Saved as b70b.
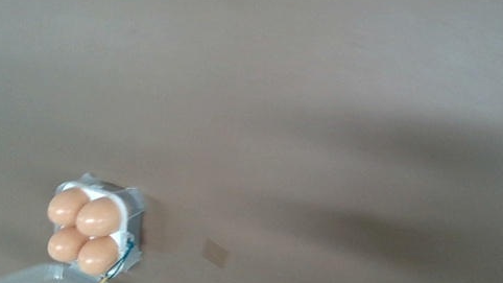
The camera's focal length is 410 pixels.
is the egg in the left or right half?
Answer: left
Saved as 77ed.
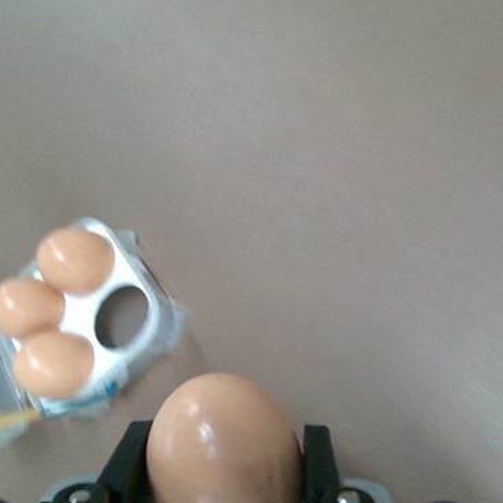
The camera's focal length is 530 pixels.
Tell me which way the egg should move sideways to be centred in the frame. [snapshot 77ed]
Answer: right
